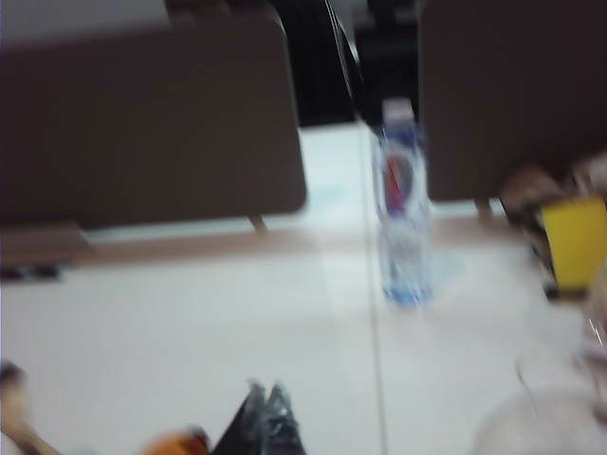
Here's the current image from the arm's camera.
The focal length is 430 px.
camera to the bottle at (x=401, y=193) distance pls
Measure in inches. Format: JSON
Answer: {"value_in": 19}
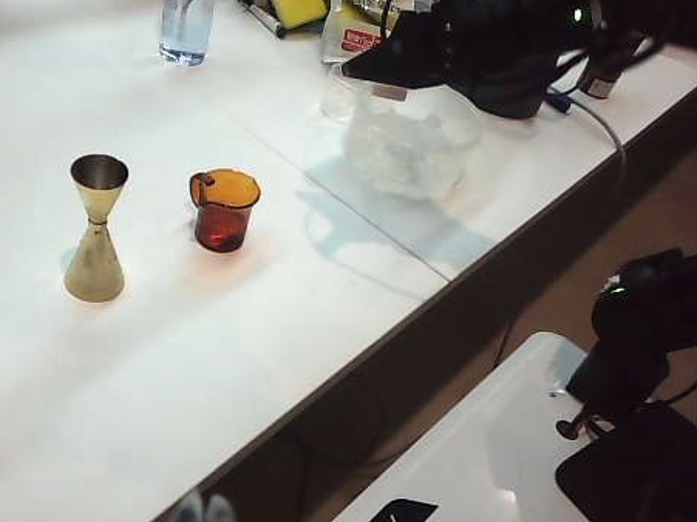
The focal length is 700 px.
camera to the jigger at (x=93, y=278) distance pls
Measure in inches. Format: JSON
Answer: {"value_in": 23}
